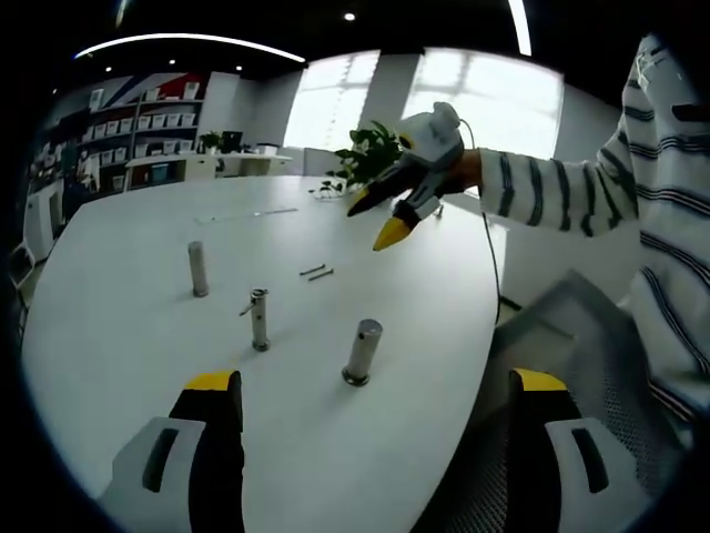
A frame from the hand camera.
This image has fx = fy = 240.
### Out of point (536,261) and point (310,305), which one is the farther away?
It would be point (536,261).

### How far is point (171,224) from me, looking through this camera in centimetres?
Approximately 37.1 cm.

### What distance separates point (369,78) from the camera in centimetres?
Depth: 249.7 cm.

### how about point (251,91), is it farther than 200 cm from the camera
Yes

